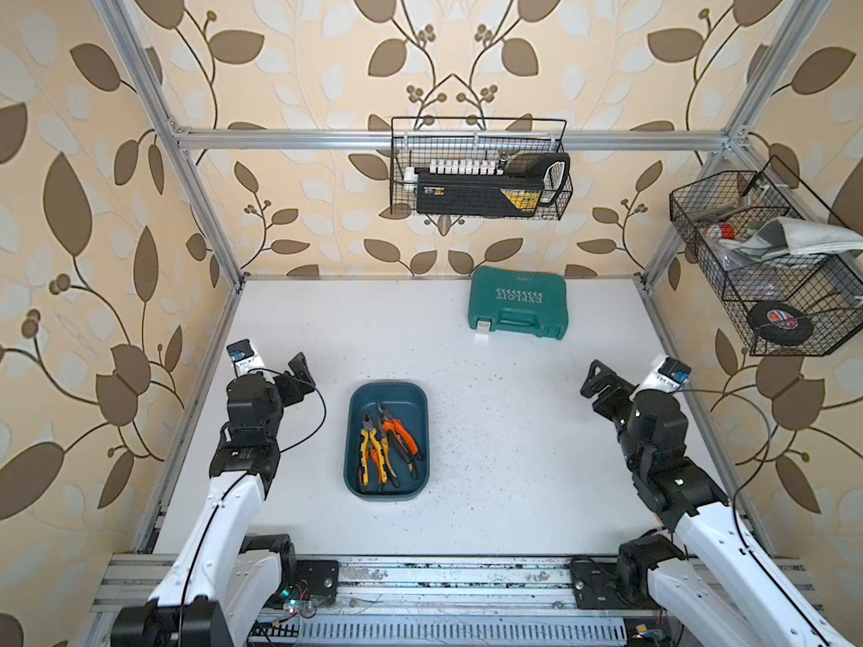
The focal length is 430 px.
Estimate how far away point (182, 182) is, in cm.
99.9
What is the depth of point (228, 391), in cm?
62.3
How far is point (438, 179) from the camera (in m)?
0.852
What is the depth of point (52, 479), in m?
0.658
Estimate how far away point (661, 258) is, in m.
1.193
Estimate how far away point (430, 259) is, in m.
1.223
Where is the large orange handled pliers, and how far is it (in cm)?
(398, 434), 91.5 cm
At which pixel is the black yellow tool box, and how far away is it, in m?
(516, 192), 0.853 m
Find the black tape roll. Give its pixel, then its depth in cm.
(780, 324), 73.4 cm
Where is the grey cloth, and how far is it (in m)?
(782, 236), 0.650 m
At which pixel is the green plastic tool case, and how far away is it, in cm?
(500, 299), 112.2 cm
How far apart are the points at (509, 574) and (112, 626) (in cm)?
60.1
